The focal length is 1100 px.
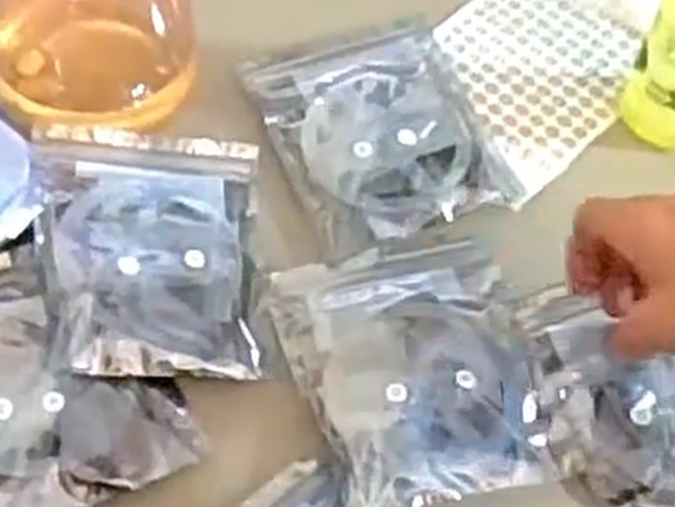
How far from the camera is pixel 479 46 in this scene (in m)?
0.72

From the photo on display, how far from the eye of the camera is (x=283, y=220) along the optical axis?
620 mm

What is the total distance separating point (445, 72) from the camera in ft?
2.29

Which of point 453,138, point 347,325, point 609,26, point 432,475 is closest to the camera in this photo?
point 432,475

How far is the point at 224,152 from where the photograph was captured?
63.6 centimetres

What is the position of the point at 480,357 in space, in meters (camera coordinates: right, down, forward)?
(0.075, 0.054, 0.579)

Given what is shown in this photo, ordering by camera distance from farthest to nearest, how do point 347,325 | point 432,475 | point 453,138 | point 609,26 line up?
point 609,26 → point 453,138 → point 347,325 → point 432,475

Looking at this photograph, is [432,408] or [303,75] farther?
[303,75]

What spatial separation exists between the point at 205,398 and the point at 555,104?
29.8cm

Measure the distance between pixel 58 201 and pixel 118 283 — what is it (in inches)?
2.48

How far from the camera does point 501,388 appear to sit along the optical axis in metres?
0.57

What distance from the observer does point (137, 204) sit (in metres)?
0.60

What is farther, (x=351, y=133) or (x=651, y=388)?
(x=351, y=133)

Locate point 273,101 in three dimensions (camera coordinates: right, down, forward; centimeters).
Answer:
(-3.8, -9.2, 65.8)

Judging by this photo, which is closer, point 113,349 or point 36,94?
point 113,349

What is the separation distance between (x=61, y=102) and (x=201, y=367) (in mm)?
175

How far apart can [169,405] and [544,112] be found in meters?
0.30

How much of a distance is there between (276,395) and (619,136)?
27.6cm

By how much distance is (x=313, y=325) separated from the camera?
0.59 m

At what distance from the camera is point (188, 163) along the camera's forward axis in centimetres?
62.7

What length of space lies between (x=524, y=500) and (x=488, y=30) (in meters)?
0.32

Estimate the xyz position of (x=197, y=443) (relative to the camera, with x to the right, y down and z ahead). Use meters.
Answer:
(-0.070, 0.095, 0.547)

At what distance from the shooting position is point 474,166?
645mm
